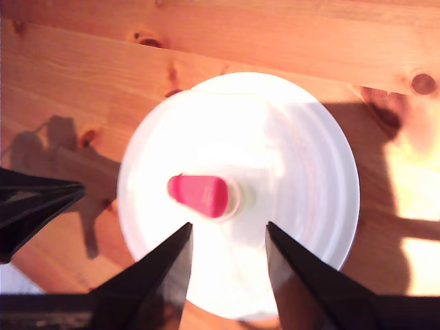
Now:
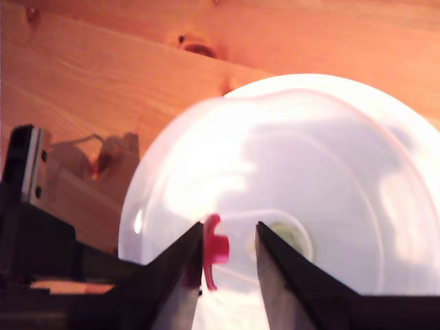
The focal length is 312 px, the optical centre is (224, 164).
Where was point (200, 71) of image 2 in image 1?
[152, 58]
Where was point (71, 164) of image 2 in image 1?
[65, 142]
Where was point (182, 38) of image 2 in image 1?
[137, 35]
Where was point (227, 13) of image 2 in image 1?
[167, 13]
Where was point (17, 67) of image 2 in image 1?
[12, 71]
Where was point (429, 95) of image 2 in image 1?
[297, 59]
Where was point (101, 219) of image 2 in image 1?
[92, 179]
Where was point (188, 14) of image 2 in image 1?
[140, 16]
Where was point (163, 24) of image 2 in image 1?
[122, 25]
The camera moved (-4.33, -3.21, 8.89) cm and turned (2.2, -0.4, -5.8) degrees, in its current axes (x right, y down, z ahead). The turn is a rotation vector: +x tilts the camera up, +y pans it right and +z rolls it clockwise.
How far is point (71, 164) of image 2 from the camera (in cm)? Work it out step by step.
Same point in image 1: (65, 142)
Lens distortion: small
Corrected for the turn = (65, 142) rotated by (-2.2, 0.4, 5.8) degrees = (71, 138)
Disparity in y = 138 - 164 = -26 px
Pixels from centre = 138 - 164 = -26 px
Depth = (focal length * move down - pixels from centre * move ahead) / disparity = (312 * (-3.21) - (-26) * 8.89) / (-26) = (-1001.52 - (-231.14)) / (-26) = -770.38 / (-26) = 29.6 cm
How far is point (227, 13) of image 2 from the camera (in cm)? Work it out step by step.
Same point in image 1: (167, 13)
Lens distortion: small
Corrected for the turn = (167, 13) rotated by (-2.2, 0.4, 5.8) degrees = (185, 23)
Disparity in x = 185 - 227 = -42 px
Pixels from centre = 185 - 224 = -39 px
Depth = (focal length * move right - pixels from centre * move ahead) / disparity = (312 * (-4.33) - (-39) * 8.89) / (-42) = (-1350.96 - (-346.71)) / (-42) = -1004.25 / (-42) = 23.9 cm
